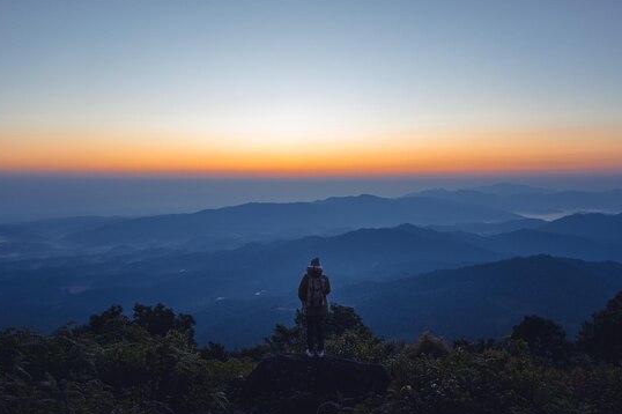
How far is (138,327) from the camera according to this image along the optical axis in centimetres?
1451

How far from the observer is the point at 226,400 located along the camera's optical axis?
942cm

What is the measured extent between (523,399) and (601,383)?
3209 mm

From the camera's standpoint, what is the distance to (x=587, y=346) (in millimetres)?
26372

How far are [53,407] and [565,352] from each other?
91.4 feet

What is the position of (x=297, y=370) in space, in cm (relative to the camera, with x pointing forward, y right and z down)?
(1041, -33, 419)

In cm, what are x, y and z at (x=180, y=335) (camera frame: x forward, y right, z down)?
(1282, -407, 405)

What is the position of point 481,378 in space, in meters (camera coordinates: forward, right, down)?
(8.21, 3.47, 3.49)

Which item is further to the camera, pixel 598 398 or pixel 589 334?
pixel 589 334

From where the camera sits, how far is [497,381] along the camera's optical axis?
8.43 m

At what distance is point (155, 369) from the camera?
33.6ft

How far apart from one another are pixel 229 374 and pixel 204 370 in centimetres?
109

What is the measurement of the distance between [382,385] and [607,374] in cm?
567

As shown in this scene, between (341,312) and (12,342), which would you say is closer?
(12,342)

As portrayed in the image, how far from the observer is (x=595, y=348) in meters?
26.0

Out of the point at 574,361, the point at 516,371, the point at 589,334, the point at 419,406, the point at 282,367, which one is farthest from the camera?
the point at 589,334

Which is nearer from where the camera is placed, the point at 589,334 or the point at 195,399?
the point at 195,399

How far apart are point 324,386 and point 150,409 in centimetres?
392

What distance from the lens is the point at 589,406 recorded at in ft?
26.5

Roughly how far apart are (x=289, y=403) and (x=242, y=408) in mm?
1338

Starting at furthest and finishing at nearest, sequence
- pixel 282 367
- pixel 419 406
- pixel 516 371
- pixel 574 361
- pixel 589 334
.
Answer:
pixel 589 334 → pixel 574 361 → pixel 282 367 → pixel 516 371 → pixel 419 406

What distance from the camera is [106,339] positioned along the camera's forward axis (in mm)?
14653

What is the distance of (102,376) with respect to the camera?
10049 millimetres
